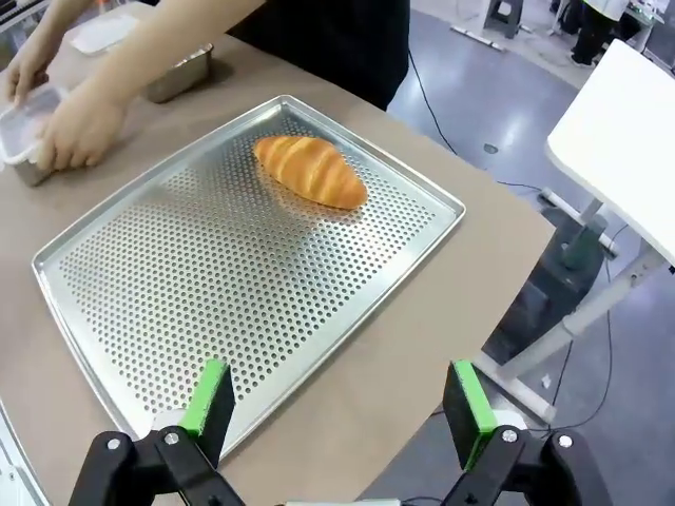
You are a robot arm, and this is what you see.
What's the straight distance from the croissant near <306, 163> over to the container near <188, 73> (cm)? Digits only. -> 28.9
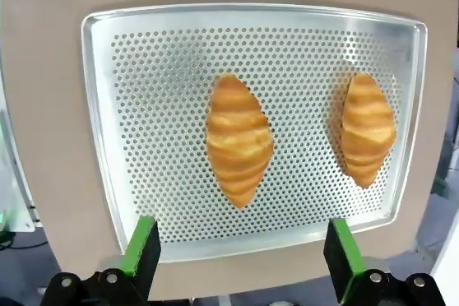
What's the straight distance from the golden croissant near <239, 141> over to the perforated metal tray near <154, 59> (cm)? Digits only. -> 12.0
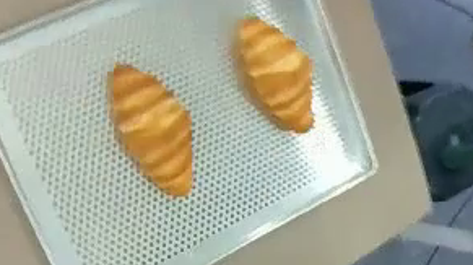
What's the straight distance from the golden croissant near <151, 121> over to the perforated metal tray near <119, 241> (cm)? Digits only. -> 13.3
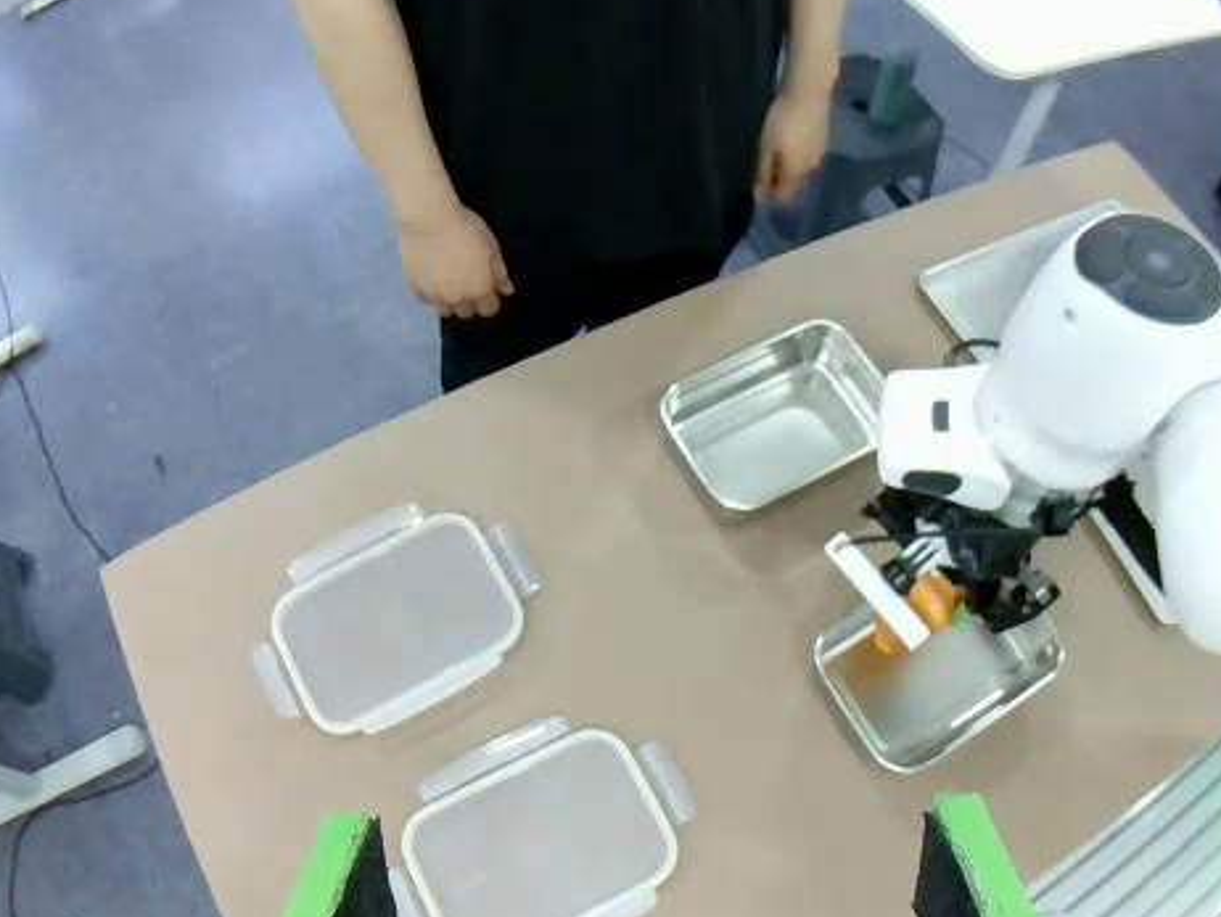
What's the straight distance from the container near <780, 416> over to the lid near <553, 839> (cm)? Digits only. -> 40.6
